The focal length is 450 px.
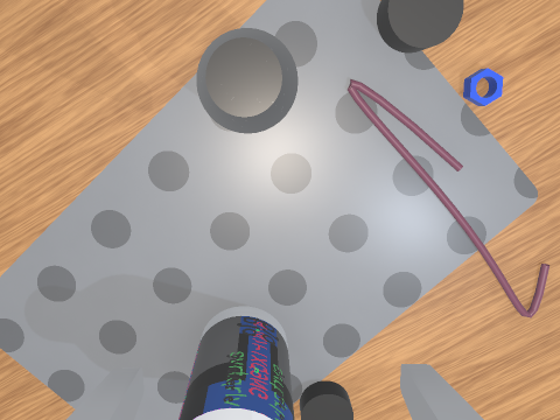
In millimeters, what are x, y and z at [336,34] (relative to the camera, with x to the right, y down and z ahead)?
(34, -107, 274)

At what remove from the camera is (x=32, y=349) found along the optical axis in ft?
1.04

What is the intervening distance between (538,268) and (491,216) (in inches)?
2.06

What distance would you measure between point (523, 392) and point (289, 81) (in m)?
0.29

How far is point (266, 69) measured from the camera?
17.4 centimetres

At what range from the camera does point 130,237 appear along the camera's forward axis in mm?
299

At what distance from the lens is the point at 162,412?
1.086ft

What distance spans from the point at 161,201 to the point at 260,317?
10.3cm

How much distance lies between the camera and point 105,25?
26.8cm

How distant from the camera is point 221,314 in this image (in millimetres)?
309

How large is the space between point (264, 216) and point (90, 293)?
0.13m

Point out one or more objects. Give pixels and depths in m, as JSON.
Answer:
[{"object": "cap", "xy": [418, 22], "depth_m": 0.249}, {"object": "bottle", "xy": [246, 81], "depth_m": 0.175}, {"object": "nut", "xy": [492, 90], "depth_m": 0.279}]

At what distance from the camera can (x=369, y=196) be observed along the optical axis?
0.978ft

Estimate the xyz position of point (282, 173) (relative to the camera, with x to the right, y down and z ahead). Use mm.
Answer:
(2, -24, 292)

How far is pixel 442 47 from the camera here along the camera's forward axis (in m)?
0.28
